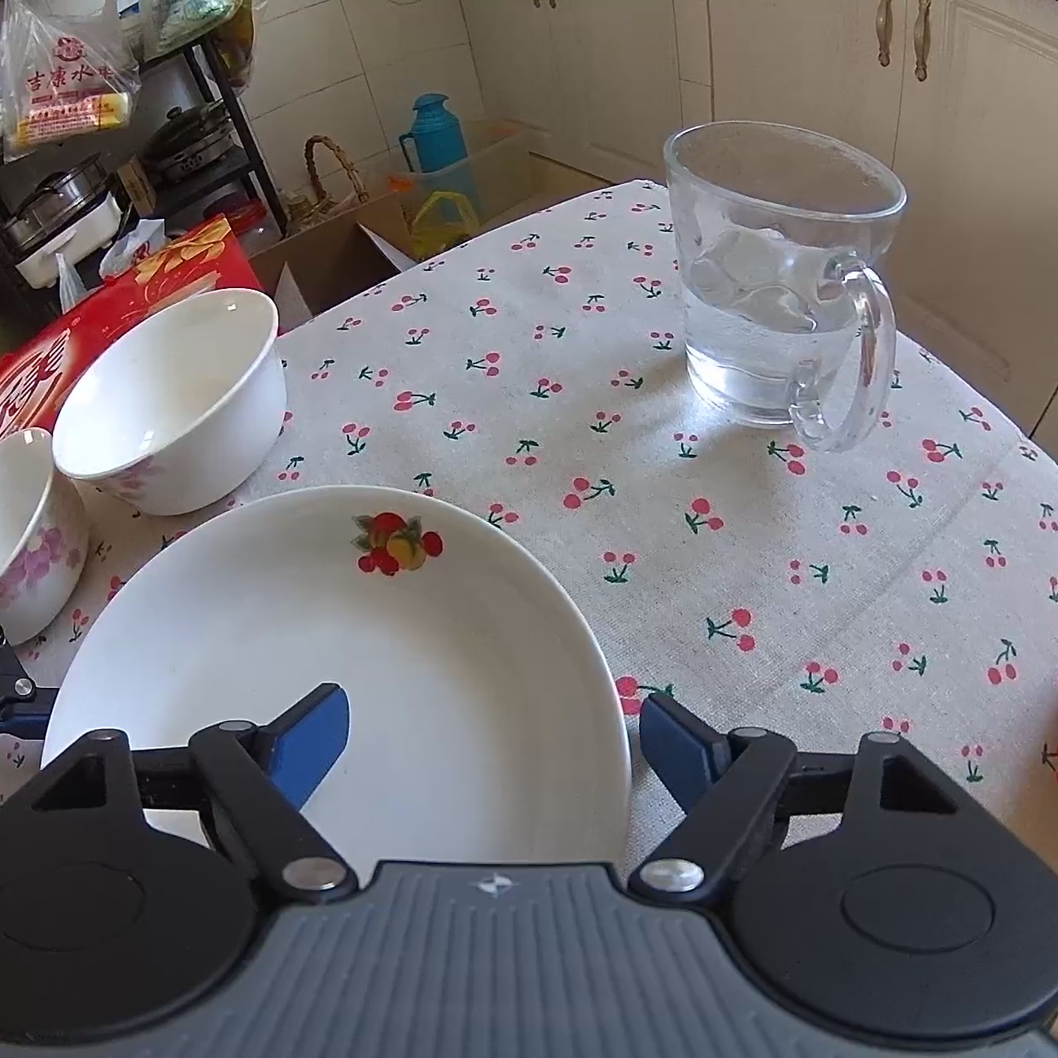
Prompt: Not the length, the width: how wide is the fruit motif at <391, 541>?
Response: Close to 1.8 centimeters.

